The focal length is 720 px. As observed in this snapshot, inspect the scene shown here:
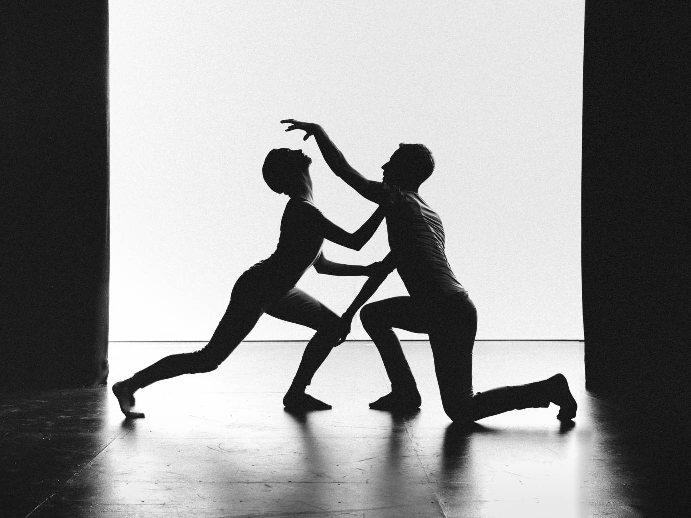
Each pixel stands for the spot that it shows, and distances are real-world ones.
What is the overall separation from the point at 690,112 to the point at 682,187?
0.43 meters

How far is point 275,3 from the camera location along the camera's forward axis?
7336mm

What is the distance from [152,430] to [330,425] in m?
0.86

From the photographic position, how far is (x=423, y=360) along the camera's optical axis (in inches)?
242

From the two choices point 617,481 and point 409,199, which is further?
point 409,199

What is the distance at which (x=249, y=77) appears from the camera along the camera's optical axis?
7305 mm

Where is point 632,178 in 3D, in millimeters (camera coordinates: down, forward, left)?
(-526, 4672, -1866)

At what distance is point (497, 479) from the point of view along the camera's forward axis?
8.57ft

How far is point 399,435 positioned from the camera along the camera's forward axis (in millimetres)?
3346

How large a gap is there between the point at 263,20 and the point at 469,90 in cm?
221

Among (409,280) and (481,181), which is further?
(481,181)

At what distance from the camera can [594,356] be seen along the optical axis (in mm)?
4867

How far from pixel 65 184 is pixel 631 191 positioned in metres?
3.73

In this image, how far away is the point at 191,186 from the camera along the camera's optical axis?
7.21 meters

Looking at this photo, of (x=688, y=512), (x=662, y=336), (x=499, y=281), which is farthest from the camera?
(x=499, y=281)

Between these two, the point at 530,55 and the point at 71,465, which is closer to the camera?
the point at 71,465

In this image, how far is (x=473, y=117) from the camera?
726 cm

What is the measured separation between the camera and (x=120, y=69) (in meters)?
7.26

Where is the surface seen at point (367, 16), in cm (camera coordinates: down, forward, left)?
(-248, 733, -22)

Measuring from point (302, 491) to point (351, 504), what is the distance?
0.22 meters

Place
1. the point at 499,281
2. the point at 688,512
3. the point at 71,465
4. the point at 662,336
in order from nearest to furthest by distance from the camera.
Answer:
the point at 688,512, the point at 71,465, the point at 662,336, the point at 499,281

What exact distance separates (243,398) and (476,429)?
150cm

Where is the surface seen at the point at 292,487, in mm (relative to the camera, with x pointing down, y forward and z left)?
(798, 2514, 184)
